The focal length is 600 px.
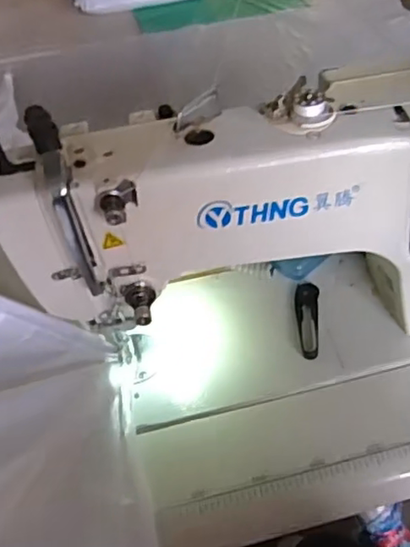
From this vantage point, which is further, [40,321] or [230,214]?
[40,321]

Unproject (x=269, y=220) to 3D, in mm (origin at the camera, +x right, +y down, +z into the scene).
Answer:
(50, -40, 457)

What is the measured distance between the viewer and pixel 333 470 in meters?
0.491

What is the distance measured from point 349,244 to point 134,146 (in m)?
0.179

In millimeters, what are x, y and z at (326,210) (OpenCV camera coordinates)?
(94, -48, 455)

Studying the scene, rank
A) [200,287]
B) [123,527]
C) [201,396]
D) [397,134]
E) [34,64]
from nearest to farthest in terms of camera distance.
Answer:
[397,134] < [123,527] < [201,396] < [200,287] < [34,64]

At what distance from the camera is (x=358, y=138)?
433mm

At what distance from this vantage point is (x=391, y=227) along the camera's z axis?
0.468 m

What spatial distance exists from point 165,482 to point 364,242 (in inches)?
10.12

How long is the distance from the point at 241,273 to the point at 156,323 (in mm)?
107

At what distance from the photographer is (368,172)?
438 millimetres

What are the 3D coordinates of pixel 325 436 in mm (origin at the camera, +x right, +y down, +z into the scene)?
(104, 141, 503)

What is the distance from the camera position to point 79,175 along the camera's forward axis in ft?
1.434

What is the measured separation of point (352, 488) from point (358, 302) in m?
0.202

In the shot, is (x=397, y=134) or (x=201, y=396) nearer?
(x=397, y=134)

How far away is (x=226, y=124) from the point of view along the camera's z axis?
18.16 inches

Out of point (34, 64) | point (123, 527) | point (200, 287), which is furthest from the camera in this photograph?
point (34, 64)

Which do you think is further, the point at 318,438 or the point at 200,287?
the point at 200,287

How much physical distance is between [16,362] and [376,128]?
0.384m

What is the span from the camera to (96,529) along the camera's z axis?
480 millimetres

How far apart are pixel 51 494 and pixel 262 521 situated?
0.171m

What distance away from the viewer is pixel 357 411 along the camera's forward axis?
51.3 centimetres

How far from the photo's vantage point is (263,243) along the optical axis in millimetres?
472
